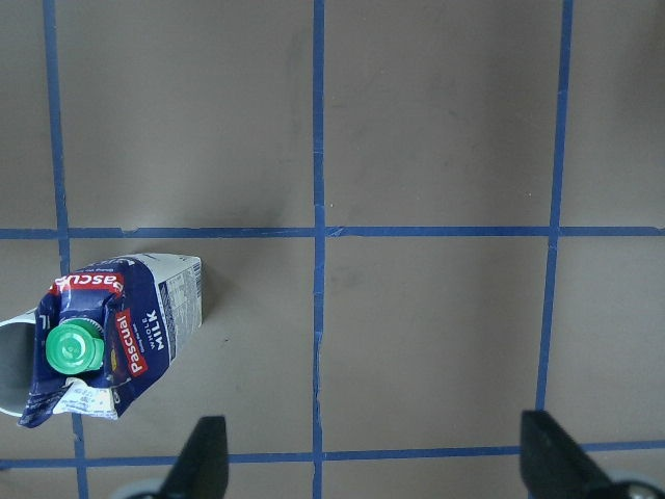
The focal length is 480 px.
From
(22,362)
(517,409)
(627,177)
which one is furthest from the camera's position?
(517,409)

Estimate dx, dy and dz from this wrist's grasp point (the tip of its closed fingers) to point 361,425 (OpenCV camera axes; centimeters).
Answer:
(1.6, 12.9, 35.1)

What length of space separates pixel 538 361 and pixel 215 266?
0.350 metres

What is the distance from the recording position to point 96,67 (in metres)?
0.441

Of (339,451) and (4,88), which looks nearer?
(4,88)

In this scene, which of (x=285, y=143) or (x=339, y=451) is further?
(x=339, y=451)

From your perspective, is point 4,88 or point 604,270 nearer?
point 4,88

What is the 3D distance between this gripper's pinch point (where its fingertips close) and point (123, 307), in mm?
214

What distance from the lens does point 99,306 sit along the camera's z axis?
298mm

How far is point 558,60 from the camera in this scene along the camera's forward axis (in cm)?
46.5

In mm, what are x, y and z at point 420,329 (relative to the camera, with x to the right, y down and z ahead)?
(88, 82, 498)

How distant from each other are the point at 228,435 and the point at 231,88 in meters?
0.348

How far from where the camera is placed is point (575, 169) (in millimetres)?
483

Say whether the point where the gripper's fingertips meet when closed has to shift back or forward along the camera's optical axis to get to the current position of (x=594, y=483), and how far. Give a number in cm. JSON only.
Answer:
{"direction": "back", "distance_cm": 5.1}

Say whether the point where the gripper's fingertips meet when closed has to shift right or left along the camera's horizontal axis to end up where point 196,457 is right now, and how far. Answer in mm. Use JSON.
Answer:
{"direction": "left", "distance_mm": 46}

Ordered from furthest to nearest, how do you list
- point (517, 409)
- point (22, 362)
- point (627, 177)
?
1. point (517, 409)
2. point (627, 177)
3. point (22, 362)

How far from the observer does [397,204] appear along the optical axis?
1.566 feet

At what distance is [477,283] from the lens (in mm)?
495

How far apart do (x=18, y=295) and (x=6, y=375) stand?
90 mm

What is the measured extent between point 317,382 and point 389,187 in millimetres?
212

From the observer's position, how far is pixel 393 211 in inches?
18.82

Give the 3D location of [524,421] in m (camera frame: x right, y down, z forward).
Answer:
(0.056, 0.051, 0.143)

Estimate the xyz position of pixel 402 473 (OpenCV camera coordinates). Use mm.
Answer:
(73, 242, 522)

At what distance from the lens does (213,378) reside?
0.494 metres

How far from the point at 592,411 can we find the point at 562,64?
0.364 meters

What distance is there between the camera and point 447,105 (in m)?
0.465

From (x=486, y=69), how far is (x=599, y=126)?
128 millimetres
